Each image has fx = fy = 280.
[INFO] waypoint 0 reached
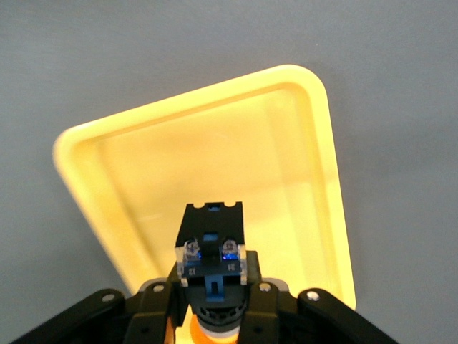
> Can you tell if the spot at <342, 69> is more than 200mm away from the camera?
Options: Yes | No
Yes
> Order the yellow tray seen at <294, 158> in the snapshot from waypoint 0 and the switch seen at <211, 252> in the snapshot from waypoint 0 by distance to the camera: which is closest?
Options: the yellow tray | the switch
the switch
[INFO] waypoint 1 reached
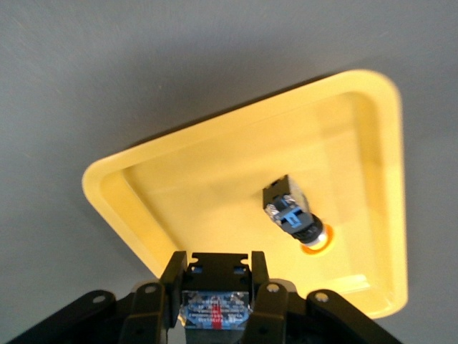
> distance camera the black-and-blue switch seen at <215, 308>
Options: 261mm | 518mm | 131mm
131mm
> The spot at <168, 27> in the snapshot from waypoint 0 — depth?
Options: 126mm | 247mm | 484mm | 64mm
247mm
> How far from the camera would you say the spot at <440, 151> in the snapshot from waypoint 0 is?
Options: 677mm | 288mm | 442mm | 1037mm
288mm
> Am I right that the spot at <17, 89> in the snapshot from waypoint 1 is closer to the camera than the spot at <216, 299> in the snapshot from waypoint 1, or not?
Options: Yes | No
No
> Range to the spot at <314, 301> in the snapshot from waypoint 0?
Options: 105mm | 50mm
105mm
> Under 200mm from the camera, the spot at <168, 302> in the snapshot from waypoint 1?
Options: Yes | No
Yes
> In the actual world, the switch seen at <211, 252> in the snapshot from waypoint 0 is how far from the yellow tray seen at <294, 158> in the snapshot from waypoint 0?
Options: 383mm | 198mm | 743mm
198mm
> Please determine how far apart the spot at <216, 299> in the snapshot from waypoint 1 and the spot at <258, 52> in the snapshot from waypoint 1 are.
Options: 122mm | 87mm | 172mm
172mm
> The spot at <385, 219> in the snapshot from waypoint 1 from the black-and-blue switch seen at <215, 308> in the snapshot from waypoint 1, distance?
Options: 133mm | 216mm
216mm
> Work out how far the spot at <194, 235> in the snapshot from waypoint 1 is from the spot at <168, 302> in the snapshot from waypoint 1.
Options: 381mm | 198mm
198mm
